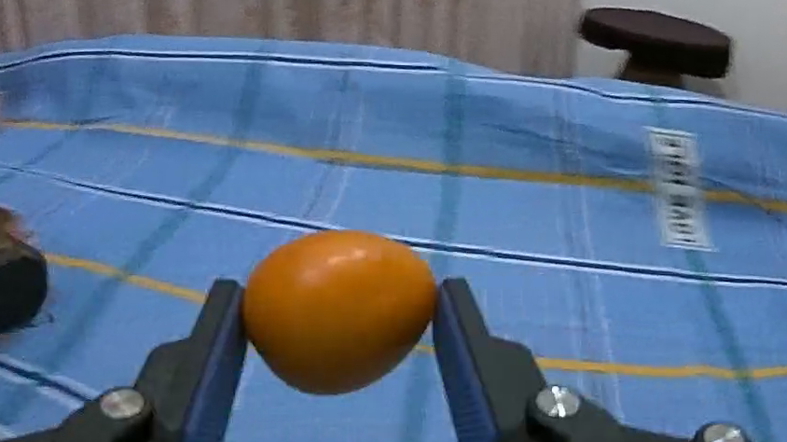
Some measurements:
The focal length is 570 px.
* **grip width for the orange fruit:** 0.04 m
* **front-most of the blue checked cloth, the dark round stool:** The blue checked cloth
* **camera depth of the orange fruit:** 0.11 m
